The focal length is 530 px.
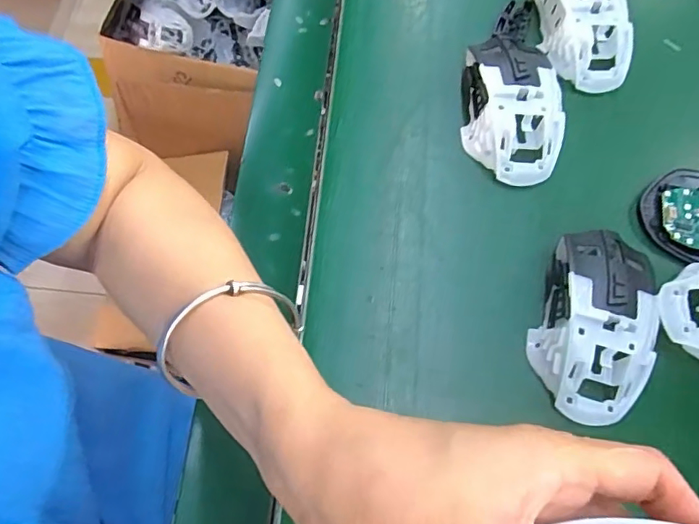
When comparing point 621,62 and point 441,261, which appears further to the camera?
point 621,62

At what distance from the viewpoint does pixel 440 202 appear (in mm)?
361

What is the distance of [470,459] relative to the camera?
157mm

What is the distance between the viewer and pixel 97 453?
38.0 cm

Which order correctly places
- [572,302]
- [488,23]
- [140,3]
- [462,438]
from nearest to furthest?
[462,438] < [572,302] < [488,23] < [140,3]

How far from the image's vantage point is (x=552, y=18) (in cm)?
40.3

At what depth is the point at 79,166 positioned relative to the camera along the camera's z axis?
236 millimetres

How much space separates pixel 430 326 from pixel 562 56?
8.81 inches

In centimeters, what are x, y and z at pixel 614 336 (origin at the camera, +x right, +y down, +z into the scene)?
(14.7, 4.1, 29.7)

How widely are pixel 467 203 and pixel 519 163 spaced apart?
0.04 metres

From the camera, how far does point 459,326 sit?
331 mm

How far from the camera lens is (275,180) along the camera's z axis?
0.36 m

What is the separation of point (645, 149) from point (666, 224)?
20.7 cm

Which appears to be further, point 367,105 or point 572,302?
point 367,105

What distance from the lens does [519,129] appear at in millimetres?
355

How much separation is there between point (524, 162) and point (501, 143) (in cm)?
2.1

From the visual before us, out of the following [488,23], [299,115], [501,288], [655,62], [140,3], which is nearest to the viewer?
[501,288]

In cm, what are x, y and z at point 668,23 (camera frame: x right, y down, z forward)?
(27.6, -20.6, 46.5)

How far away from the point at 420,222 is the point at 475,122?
0.265 ft

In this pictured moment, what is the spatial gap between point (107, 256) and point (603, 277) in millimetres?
271

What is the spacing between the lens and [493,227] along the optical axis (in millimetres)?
355

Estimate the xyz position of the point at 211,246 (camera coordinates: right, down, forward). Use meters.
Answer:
(-0.065, -0.007, 0.251)
